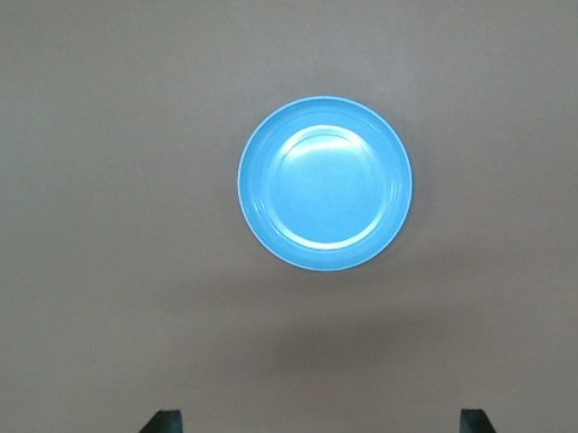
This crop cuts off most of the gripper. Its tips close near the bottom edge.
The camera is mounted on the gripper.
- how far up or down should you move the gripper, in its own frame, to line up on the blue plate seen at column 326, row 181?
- up by 9.8 centimetres
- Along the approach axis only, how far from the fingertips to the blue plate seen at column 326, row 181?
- approximately 39.2 centimetres
